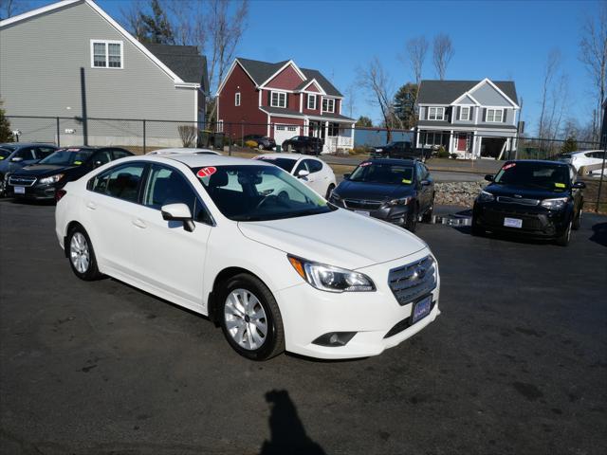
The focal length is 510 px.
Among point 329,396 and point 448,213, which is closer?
point 329,396

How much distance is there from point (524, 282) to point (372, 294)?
13.7ft

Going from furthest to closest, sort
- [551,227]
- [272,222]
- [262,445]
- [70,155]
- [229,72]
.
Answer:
[229,72]
[70,155]
[551,227]
[272,222]
[262,445]

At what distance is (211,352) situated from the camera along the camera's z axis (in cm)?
446

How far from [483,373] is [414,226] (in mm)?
6424

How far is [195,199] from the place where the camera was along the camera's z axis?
4809 mm

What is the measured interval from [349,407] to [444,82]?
63.1 metres

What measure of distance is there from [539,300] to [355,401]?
3.62 meters

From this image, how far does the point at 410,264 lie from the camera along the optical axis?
4.24 meters

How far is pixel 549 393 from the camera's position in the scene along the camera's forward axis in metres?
3.91

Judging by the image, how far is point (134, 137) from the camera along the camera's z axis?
32375 mm

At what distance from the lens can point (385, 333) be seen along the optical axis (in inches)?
155

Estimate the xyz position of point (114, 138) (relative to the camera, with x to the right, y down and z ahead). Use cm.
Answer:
(-1193, -559, 3219)

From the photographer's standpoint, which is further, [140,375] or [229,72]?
[229,72]

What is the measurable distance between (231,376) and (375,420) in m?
1.19

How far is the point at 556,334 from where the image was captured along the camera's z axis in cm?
516

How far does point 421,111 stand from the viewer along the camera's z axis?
6094 centimetres

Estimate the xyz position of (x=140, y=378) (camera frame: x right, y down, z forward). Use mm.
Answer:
(-1258, 1170, 3949)

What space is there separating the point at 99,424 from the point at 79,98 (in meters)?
32.3

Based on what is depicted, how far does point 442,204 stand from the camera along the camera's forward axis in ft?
54.7

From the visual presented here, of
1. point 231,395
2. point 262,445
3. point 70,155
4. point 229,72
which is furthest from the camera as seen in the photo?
point 229,72

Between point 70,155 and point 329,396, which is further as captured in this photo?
point 70,155

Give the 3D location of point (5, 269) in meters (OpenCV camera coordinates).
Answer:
(-4.05, 0.57, 6.93)
